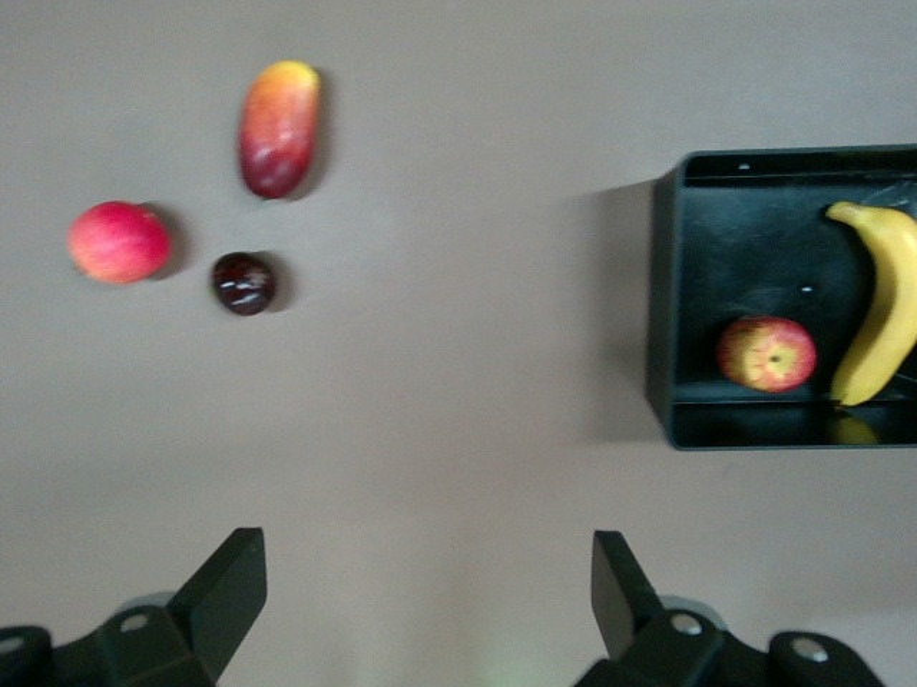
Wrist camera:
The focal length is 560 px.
Question: Ranking the objects by how close they appear to the image's bottom edge, closest first, does the mango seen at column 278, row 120 rank above the apple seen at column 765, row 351?
Answer: No

Question: If the arms must not cross, with one working from the image's left and the other from its right, which object goes to the left arm, the mango or the apple?
Answer: The mango

Question: In normalised coordinates running from -1 at the left edge to +1 at the right edge, is the apple's horizontal coordinate negative or positive?
Answer: Positive

Question: If you stood in front of the camera looking at it, would the small dark round fruit seen at column 244, row 279 be on your left?
Answer: No

